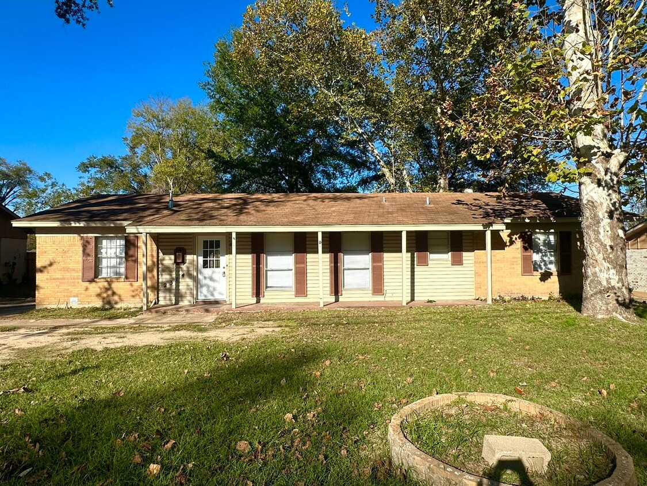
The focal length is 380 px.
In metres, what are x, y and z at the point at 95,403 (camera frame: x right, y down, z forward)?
(-2.43, 1.71, 4.07)

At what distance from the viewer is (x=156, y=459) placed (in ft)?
9.87

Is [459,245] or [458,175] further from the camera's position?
[458,175]

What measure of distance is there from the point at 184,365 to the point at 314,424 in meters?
2.66

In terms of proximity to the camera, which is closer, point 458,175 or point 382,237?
point 382,237

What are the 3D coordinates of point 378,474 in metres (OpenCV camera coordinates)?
(0.40, 1.70, 2.82)

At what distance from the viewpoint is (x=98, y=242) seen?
1180cm

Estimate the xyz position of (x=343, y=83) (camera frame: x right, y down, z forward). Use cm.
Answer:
(103, -816, 1966)

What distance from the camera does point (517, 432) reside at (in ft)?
10.6

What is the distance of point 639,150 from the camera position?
27.3ft

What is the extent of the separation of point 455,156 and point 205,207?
13760mm

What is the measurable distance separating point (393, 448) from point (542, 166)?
760 centimetres

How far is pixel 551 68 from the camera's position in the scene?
28.7ft

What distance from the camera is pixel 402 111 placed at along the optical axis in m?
18.2

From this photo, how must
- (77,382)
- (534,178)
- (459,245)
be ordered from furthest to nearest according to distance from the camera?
(534,178), (459,245), (77,382)

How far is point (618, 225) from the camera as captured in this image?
336 inches

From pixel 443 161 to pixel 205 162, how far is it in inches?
661

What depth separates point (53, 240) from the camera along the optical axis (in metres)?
11.6

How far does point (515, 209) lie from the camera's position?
41.3 ft

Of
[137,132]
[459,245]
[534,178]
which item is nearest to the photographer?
[459,245]

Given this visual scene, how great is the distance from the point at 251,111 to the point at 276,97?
1.81 metres

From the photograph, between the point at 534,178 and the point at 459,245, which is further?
the point at 534,178

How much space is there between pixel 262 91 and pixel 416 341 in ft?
70.9
